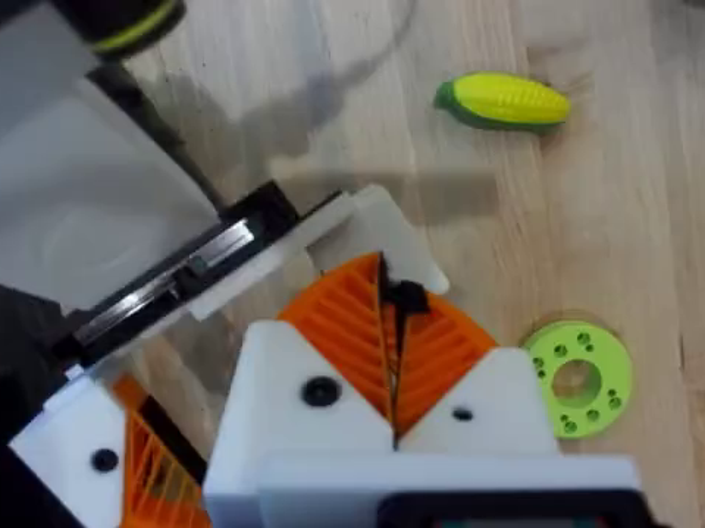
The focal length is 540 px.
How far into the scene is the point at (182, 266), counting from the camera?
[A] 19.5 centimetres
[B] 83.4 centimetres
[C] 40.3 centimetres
A

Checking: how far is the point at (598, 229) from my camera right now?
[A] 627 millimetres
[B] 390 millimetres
B

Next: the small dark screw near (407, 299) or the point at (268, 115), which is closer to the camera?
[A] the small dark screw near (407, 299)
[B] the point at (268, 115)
A

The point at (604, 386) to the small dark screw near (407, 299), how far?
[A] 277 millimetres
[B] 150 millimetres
A

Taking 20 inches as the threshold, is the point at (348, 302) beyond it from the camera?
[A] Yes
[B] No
B

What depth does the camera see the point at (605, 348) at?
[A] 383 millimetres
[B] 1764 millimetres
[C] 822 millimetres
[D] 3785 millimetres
A

